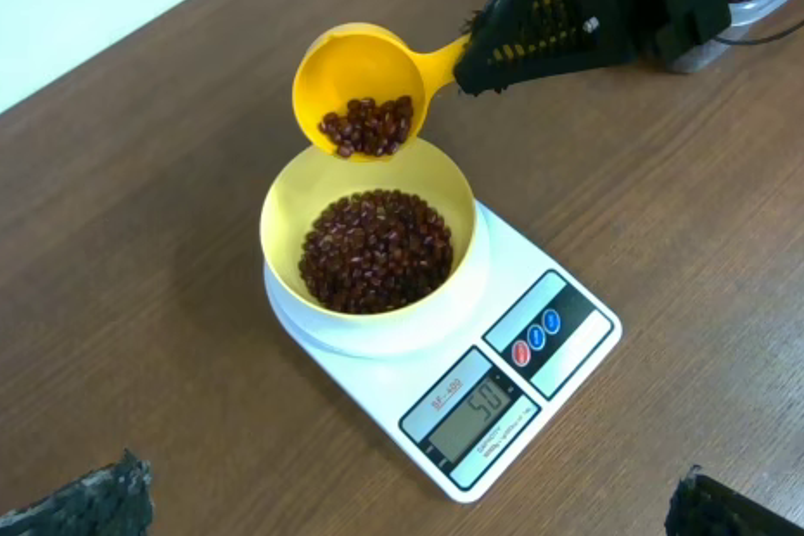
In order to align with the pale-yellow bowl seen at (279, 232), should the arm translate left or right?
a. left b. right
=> a
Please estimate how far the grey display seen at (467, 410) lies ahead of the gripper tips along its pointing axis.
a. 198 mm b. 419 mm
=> a
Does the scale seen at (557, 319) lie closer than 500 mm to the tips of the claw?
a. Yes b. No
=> a
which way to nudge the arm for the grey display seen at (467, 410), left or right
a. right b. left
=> a
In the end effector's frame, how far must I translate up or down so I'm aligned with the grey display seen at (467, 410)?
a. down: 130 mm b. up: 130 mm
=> a
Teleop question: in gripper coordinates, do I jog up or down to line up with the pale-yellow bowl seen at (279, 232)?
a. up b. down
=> b
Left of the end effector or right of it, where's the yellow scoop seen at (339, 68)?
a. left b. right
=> a
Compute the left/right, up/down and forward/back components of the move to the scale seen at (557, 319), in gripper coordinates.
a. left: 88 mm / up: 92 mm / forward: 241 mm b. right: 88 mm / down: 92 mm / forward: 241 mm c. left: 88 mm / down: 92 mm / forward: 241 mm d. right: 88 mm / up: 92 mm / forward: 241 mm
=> b
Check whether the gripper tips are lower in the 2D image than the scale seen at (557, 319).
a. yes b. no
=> a
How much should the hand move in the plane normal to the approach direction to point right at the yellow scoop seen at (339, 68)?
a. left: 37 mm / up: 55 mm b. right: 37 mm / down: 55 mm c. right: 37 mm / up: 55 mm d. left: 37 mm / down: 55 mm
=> a
